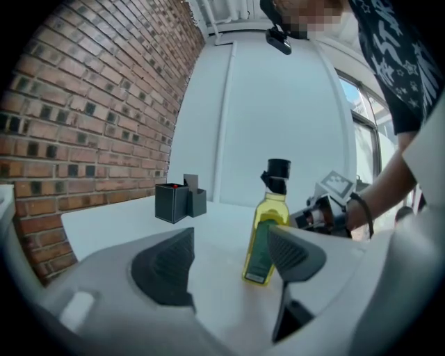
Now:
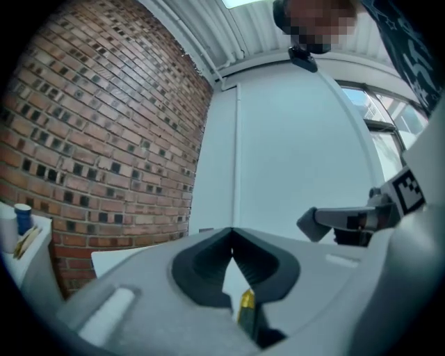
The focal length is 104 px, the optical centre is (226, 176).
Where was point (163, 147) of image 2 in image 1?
[143, 91]
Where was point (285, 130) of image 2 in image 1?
[275, 95]
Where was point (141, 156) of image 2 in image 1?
[119, 98]
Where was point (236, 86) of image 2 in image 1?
[231, 43]
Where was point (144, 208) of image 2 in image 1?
[119, 158]
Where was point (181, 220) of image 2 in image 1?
[159, 174]
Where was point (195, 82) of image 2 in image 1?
[189, 31]
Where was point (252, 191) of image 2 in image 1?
[236, 146]
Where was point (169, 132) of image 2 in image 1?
[152, 75]
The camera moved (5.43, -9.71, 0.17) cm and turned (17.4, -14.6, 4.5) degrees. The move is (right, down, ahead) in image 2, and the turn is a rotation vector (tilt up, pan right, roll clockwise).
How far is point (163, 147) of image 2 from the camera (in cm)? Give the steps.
Match in image 1: (143, 91)
Lens distortion: too large to triangulate
Depth: about 59.1 cm
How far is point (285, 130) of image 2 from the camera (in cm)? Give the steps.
Match in image 1: (275, 95)
Lens distortion: too large to triangulate
Depth: about 62.8 cm
